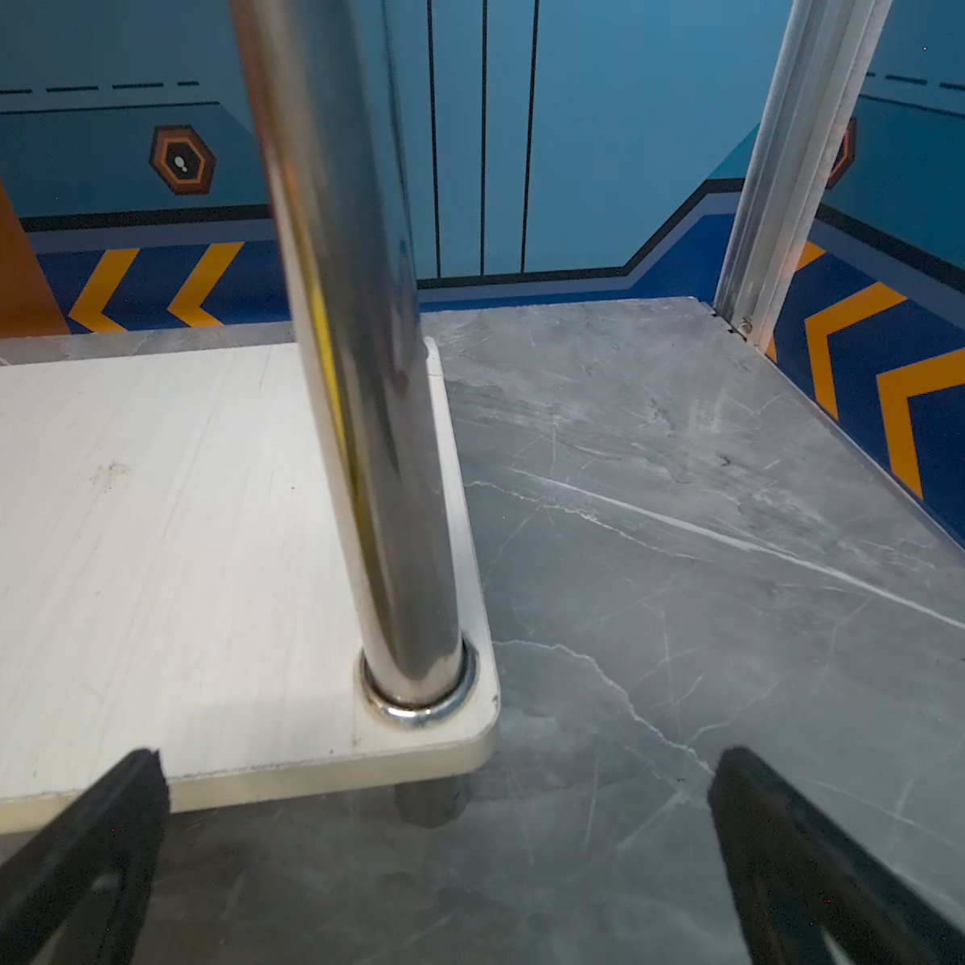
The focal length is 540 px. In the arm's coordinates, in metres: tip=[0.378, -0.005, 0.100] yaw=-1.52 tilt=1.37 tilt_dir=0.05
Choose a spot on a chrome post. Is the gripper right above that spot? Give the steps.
Chrome post: at (322, 125)
Where the gripper would land: (450, 936)
Error right in the picture ≈ -0.010 m
Error up in the picture ≈ 0.027 m
Picture right, in the arm's axes = (cos(yaw), sin(yaw)) = (cos(-1.52), sin(-1.52)) = (0.051, -0.999)
Picture up, in the arm's axes = (-sin(yaw), cos(yaw)) = (0.999, 0.051)
Move = error right · picture right + error up · picture up = -0.010 · (0.051, -0.999) + 0.027 · (0.999, 0.051) = (0.026, 0.011) m
Target = tip + move = (0.378, -0.005) + (0.026, 0.011) = (0.404, 0.006) m
Length of the move = √(0.026² + 0.011²) = 0.028 m
Lined up (within 0.02 m)? 0.028 ≥ 0.02, so no
